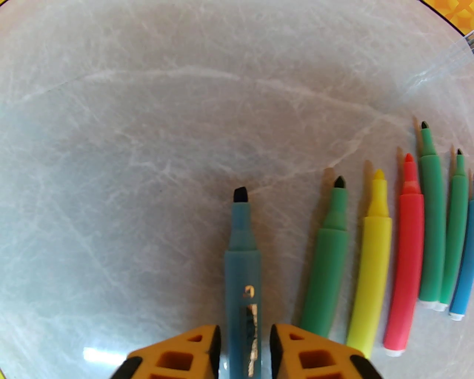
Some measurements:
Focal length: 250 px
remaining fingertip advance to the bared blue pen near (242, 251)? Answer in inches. Estimated 0.8 in.
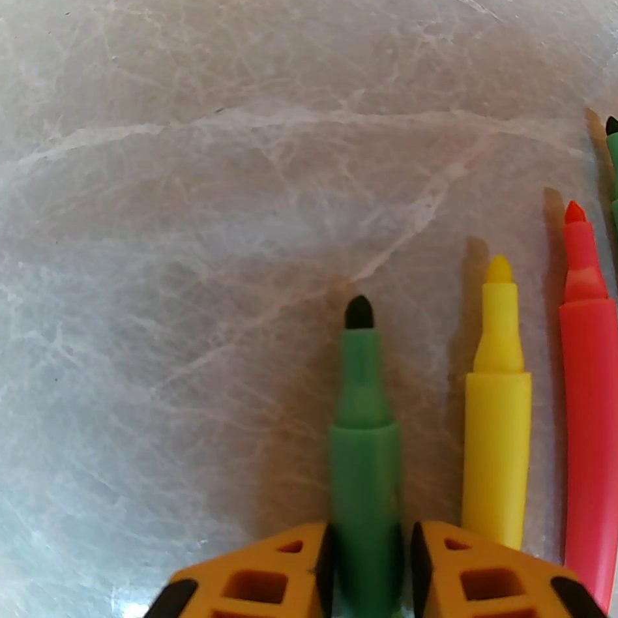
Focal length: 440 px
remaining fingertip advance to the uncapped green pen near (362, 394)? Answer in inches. Estimated 0.5 in.
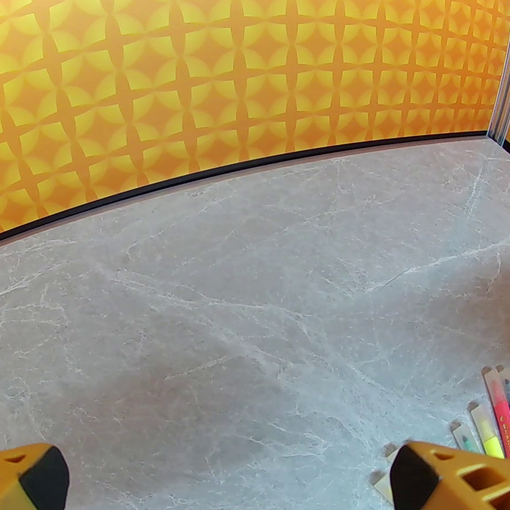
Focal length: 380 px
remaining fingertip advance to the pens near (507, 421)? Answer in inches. Estimated 3.6 in.
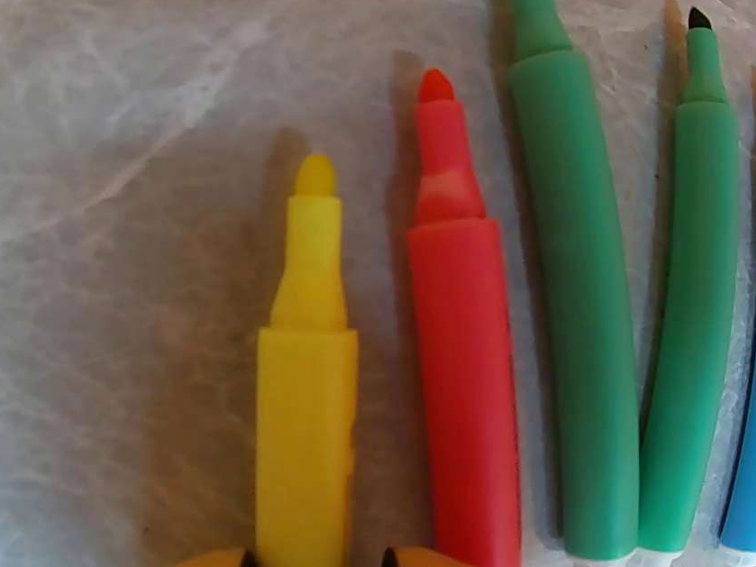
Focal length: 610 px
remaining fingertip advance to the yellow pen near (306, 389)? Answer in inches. Estimated 0.3 in.
